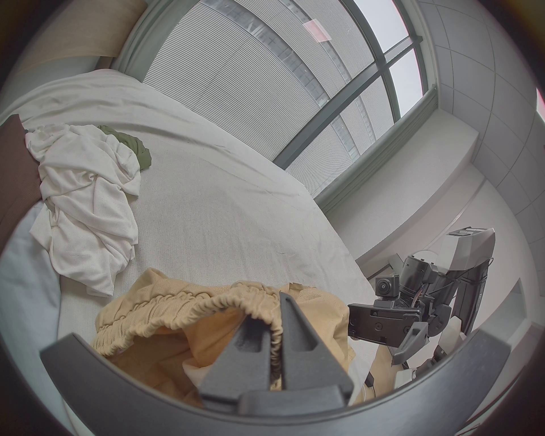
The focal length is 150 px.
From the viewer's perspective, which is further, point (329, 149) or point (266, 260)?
point (329, 149)

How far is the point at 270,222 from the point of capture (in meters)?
0.472

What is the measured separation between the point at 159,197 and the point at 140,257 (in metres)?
0.127

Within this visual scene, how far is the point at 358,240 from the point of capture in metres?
1.739

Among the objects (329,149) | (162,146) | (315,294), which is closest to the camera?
(315,294)

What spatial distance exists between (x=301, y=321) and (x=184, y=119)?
81.2 centimetres

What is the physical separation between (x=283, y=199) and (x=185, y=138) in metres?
0.500

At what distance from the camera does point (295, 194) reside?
98.0 centimetres

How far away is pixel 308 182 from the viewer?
167.4 cm

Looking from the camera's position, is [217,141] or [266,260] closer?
[266,260]

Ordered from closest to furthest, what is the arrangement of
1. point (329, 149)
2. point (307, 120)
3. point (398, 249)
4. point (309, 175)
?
1. point (307, 120)
2. point (329, 149)
3. point (309, 175)
4. point (398, 249)

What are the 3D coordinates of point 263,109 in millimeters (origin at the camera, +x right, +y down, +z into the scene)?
(-70, -895, 1034)

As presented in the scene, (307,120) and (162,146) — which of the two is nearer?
(162,146)

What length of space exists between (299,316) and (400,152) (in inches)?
97.80

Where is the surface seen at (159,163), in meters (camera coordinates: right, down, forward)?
(-0.264, -0.129, 0.280)

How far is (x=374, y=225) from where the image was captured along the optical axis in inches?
64.81

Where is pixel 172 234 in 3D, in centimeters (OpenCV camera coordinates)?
(-16.5, 2.5, 21.3)

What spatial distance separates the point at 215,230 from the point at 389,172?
7.348 ft

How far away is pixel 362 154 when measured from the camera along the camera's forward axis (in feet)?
5.035

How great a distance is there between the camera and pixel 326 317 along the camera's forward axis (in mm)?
135

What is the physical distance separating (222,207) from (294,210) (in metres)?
0.455

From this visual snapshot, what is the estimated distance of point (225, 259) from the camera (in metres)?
0.259

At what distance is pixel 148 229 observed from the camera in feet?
0.605
